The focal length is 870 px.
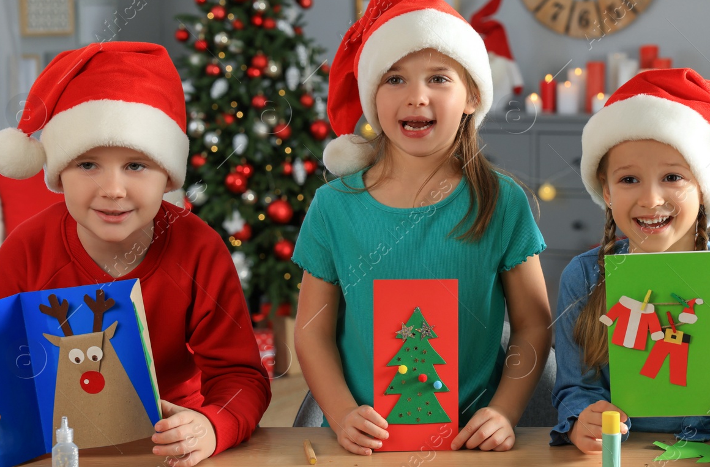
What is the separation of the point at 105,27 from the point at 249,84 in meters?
1.73

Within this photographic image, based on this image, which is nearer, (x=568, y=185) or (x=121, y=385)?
(x=121, y=385)

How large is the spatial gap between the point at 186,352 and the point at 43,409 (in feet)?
1.05

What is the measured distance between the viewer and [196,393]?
1538mm

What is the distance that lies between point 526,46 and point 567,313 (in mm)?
3916

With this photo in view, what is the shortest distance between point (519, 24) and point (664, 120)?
12.8ft

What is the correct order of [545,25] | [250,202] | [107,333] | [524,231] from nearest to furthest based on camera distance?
[107,333] < [524,231] < [250,202] < [545,25]

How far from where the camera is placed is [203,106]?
13.1ft

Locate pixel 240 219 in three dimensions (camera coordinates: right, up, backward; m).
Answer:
(-0.52, 0.06, -3.99)

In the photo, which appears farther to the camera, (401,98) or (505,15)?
(505,15)

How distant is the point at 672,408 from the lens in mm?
1097

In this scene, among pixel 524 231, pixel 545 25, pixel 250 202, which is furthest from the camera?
pixel 545 25

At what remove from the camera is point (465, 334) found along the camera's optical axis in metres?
1.44

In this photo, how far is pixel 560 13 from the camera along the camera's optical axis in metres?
4.87

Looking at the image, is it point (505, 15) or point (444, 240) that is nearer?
point (444, 240)

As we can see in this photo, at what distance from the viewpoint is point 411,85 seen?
4.57ft

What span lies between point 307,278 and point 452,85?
40 centimetres

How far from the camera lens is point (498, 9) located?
496 cm

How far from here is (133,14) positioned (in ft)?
18.2

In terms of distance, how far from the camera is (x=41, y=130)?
4.63ft

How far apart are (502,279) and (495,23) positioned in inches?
143

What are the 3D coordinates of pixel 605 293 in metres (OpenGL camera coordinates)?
(0.37, -0.09, -1.27)

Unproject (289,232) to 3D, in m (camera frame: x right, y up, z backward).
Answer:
(-0.31, 0.00, -4.06)
